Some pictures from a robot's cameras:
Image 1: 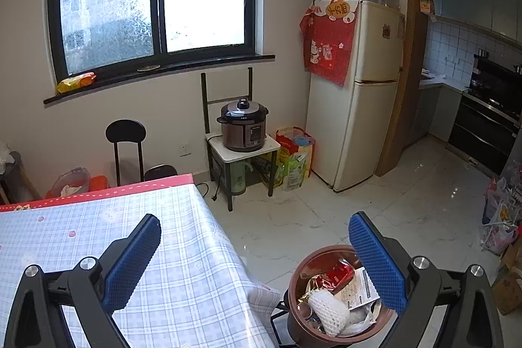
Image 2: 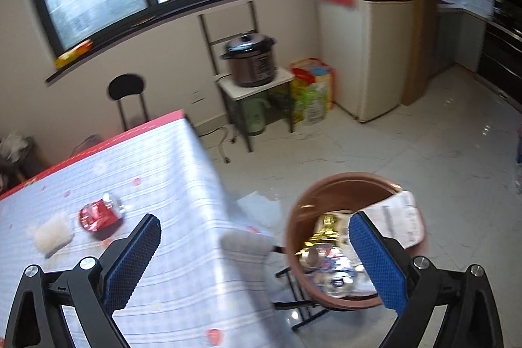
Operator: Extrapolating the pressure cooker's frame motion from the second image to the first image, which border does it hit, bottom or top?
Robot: bottom
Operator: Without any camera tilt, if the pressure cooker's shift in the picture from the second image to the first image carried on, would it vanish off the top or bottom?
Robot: bottom
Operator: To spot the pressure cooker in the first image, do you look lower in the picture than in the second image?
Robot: yes
